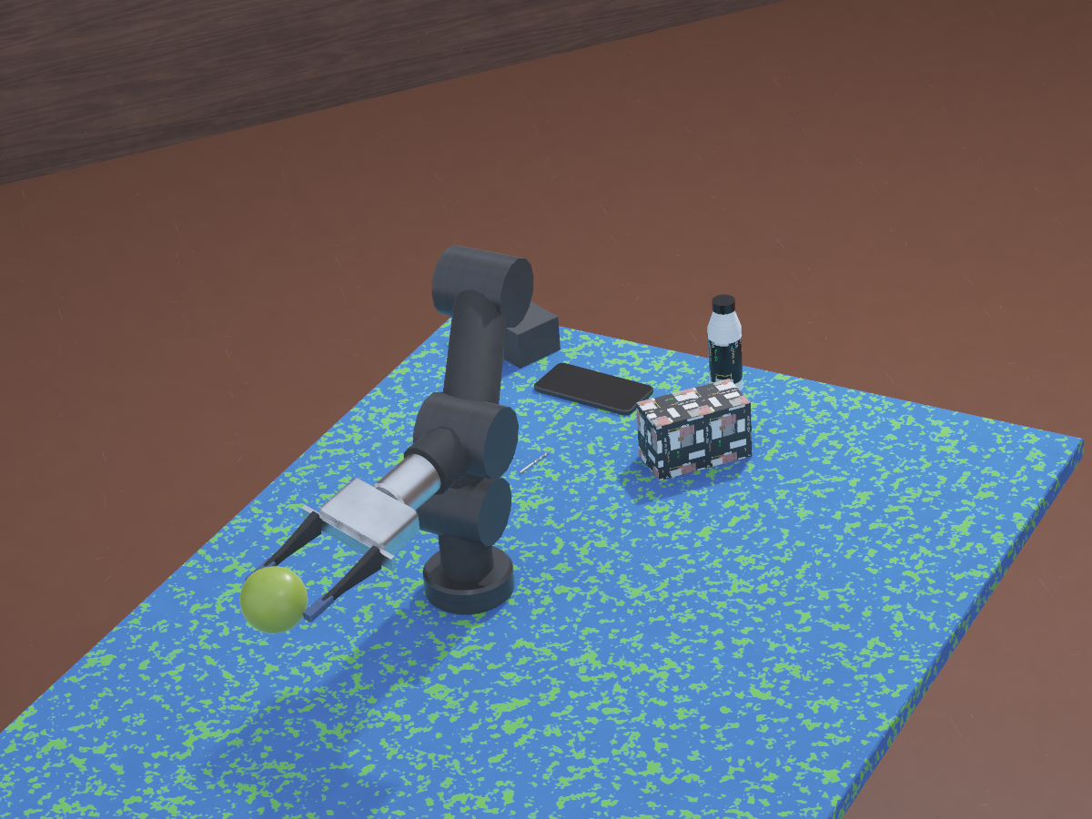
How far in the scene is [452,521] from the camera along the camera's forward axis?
10.447 ft

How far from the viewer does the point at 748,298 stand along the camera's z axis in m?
5.19

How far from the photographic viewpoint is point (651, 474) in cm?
347.4

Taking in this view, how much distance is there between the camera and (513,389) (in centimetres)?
367.0

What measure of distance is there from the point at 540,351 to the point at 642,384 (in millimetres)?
164

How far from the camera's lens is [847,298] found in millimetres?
5166

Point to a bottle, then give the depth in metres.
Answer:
[724, 342], 3.583 metres

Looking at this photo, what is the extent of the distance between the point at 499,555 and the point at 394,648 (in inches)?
7.06

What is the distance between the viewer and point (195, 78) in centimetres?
585.5

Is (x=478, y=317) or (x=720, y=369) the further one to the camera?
(x=720, y=369)

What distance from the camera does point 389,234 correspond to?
549.7 centimetres

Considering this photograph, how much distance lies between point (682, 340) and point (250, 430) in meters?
0.81

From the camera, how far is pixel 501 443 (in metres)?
3.03

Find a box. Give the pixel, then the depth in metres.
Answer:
[694,429], 3.441 metres

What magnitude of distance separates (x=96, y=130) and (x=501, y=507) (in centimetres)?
284.1

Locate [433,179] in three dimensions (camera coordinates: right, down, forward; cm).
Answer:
(-23.1, -47.2, 569.0)

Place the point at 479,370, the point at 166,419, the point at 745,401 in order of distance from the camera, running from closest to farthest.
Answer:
the point at 479,370, the point at 745,401, the point at 166,419

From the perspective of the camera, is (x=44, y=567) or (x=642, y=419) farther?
(x=44, y=567)

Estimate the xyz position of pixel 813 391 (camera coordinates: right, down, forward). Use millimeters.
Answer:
(349, -23, 3619)
